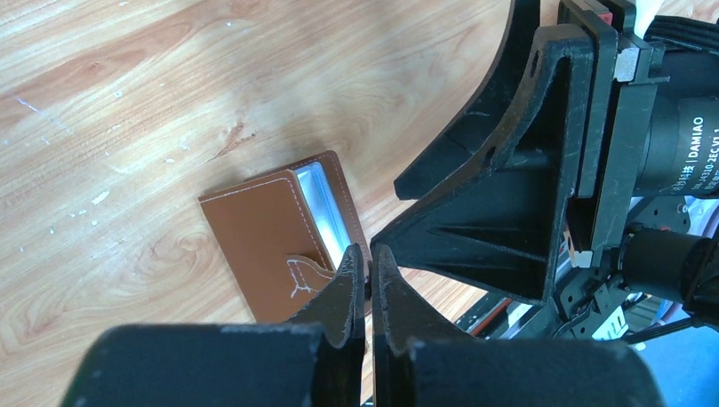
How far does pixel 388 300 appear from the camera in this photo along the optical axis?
0.090 metres

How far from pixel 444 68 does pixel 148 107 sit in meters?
0.190

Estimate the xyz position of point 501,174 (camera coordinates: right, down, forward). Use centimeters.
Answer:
(5.1, -1.0, 13.6)

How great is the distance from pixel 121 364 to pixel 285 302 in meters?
0.179

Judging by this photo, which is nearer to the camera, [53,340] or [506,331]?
[53,340]

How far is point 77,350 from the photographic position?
205mm

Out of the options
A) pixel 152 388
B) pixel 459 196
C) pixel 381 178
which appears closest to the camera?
pixel 152 388

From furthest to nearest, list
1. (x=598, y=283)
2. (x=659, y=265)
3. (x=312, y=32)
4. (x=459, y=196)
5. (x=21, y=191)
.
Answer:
1. (x=598, y=283)
2. (x=659, y=265)
3. (x=312, y=32)
4. (x=21, y=191)
5. (x=459, y=196)

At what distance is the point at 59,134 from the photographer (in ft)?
0.632

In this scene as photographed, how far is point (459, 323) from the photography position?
0.306 m

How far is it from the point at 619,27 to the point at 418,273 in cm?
20.3

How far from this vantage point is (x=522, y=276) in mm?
157

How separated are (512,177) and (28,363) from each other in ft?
0.812

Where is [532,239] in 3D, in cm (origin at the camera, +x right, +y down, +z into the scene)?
(6.7, 1.4, 14.5)

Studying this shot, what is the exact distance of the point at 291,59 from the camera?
0.760ft

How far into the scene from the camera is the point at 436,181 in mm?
217

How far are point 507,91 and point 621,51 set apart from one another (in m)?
0.076

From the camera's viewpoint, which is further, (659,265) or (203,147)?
(659,265)

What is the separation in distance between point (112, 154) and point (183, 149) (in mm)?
34

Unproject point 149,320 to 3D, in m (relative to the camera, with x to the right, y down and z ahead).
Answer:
(-0.117, 0.066, 0.217)

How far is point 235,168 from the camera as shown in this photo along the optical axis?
22.6cm

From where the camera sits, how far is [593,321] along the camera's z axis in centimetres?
36.1

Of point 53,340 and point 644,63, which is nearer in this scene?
point 644,63
